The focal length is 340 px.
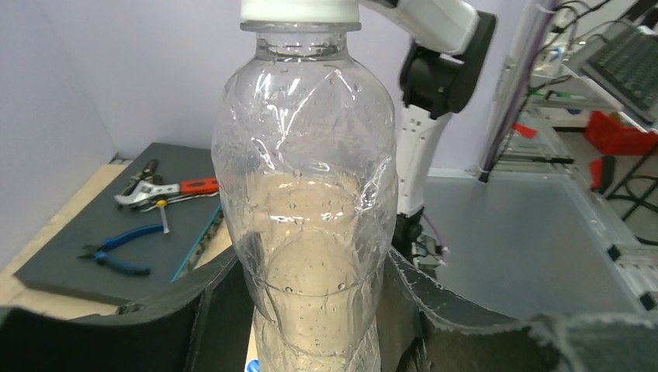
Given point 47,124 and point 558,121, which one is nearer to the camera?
point 47,124

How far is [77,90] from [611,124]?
299.4 cm

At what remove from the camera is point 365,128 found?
0.300ft

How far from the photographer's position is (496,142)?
83.0 centimetres

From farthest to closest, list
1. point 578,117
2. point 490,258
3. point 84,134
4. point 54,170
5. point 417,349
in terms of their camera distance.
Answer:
point 578,117 → point 84,134 → point 54,170 → point 490,258 → point 417,349

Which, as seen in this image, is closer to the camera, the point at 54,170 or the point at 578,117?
the point at 54,170

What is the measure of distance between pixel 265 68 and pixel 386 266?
70 millimetres

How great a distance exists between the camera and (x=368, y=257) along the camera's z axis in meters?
0.10

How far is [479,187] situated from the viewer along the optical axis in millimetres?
874

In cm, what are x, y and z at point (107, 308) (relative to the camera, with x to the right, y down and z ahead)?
(-41.1, 22.0, 60.3)

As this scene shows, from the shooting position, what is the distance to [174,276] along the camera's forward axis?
611 mm

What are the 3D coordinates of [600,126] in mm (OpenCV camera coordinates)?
(1947, -443, 2414)

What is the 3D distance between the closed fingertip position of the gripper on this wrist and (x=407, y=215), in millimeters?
459

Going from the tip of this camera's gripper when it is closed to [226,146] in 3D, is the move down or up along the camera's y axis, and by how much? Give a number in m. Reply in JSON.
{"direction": "up", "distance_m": 0.036}

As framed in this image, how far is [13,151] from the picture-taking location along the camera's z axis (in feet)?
2.19

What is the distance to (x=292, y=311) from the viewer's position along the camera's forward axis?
0.10m

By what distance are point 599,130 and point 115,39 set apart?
2.96 m

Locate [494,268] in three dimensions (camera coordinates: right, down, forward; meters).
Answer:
(0.333, 0.167, 0.686)

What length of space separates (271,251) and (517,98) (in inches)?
31.92

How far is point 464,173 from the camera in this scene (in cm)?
91.2

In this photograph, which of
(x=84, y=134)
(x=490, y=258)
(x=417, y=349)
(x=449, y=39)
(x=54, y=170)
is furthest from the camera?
(x=84, y=134)

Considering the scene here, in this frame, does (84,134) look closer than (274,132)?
No

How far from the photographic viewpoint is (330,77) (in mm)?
86

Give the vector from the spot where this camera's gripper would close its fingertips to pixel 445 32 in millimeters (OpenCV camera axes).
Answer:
(136, -202, 231)

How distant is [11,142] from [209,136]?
396mm

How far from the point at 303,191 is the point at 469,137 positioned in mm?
860

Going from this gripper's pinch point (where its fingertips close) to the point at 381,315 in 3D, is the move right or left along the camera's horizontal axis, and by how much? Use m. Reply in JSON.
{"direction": "right", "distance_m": 0.024}
